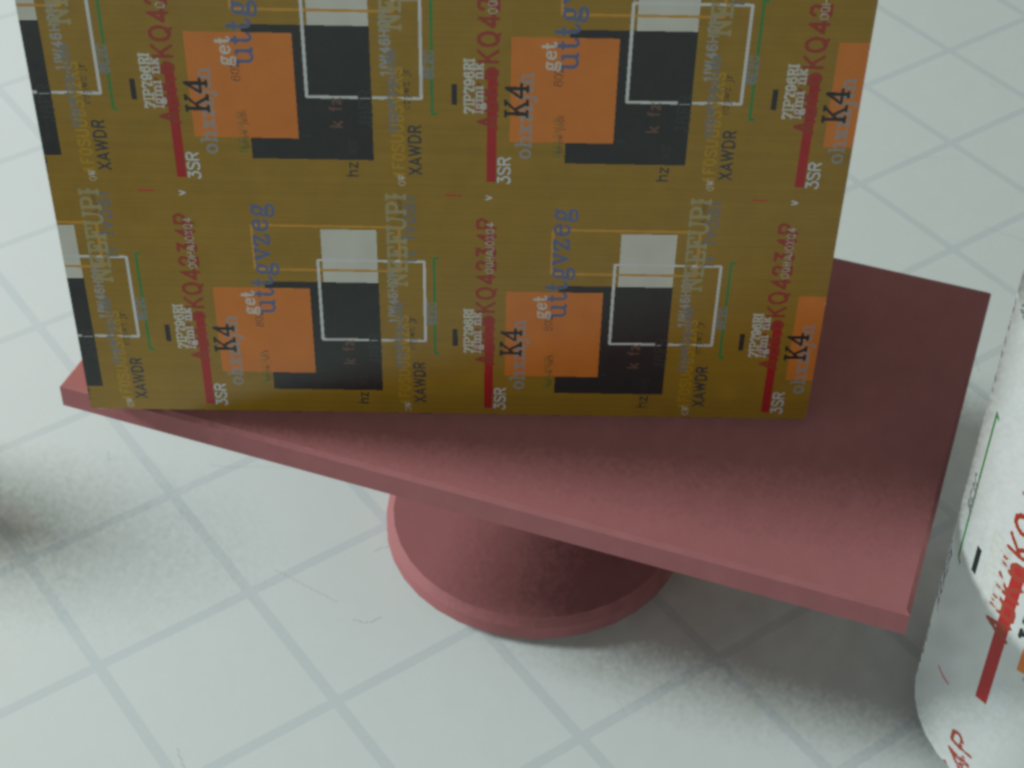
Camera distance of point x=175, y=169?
Estimated at 38.1 cm.
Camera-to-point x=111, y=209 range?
About 38.8 cm.
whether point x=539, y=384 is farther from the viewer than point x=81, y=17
yep
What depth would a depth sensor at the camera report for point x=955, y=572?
It's roughly 41.1 cm from the lens.
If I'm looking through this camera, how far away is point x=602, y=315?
Around 40.7 cm.
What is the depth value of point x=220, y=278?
Approximately 40.0 cm.
